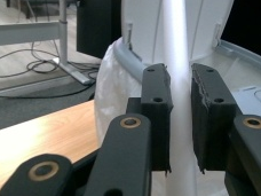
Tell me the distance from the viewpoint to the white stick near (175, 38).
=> around 12.5 centimetres
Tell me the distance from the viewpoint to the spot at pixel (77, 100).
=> around 177.2 centimetres
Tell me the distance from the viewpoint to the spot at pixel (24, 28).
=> around 184.6 centimetres
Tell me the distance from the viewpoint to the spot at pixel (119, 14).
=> around 178.3 centimetres
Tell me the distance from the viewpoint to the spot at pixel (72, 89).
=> around 188.2 centimetres
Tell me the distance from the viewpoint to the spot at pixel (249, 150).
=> around 6.2 centimetres
